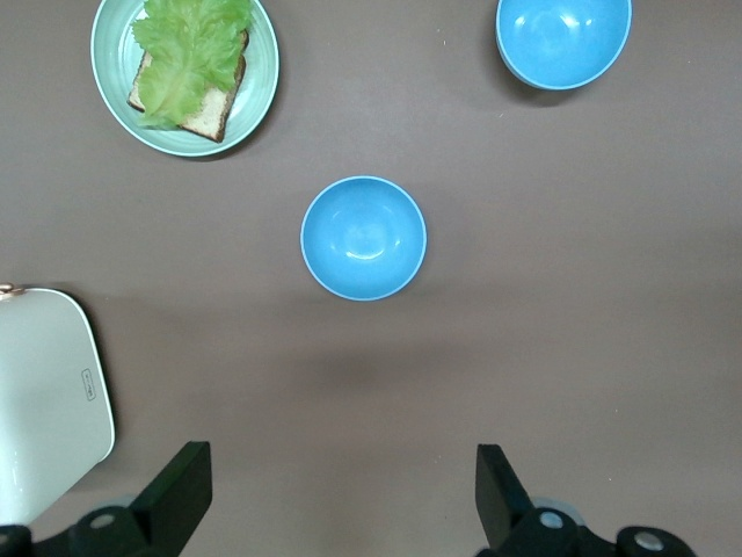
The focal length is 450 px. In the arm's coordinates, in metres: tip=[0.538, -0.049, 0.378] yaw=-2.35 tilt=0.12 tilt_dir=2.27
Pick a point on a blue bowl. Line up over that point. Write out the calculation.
Blue bowl: pixel (364, 237)
Going straight down, the gripper lands at: (369, 270)
Error right in the image ≈ -0.005 m
Error up in the image ≈ 0.038 m
Image right, in the arm's axes = (cos(yaw), sin(yaw)) = (cos(-2.35), sin(-2.35)) = (-0.703, -0.711)
Image up, in the arm's axes = (-sin(yaw), cos(yaw)) = (0.711, -0.703)
Move = error right × image right + error up × image up = -0.005 × (-0.703, -0.711) + 0.038 × (0.711, -0.703) = (0.031, -0.023) m
New position = tip + move = (0.538, -0.049) + (0.031, -0.023) = (0.569, -0.072) m
Distance to move = √(0.031² + (-0.023)²) = 0.039 m
Lined up already (within 0.02 m)? 0.039 ≥ 0.02, so no
